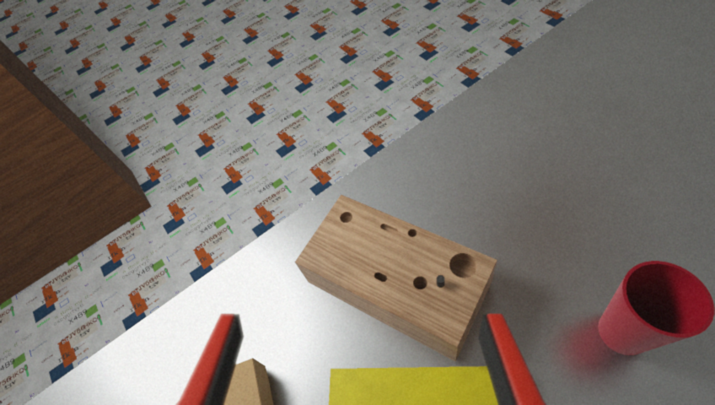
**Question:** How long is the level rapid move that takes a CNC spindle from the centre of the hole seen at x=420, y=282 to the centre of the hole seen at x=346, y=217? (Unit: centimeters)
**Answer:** 12.1 cm

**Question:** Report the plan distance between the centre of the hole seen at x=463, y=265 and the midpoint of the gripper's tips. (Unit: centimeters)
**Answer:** 16.7 cm

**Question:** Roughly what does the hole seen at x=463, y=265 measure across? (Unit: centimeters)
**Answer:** 2.9 cm

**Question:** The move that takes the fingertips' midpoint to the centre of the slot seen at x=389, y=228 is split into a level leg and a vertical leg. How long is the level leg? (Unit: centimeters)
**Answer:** 20.7 cm

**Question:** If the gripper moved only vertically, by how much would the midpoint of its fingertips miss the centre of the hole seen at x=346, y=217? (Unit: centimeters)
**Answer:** 23.7 cm

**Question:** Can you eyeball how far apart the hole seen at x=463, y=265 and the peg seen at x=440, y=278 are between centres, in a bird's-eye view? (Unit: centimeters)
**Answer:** 3.3 cm

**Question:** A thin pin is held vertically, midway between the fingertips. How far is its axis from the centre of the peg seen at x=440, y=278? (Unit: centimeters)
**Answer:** 14.0 cm

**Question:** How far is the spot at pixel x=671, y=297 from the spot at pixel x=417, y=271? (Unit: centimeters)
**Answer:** 24.0 cm

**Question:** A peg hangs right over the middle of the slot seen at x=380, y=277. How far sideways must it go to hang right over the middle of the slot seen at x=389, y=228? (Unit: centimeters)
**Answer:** 6.0 cm

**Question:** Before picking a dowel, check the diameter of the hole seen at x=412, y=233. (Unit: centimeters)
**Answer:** 1.1 cm

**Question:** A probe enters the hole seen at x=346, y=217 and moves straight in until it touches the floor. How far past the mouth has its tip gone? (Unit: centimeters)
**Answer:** 0.9 cm

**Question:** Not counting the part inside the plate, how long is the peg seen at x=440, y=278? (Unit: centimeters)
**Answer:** 1.4 cm

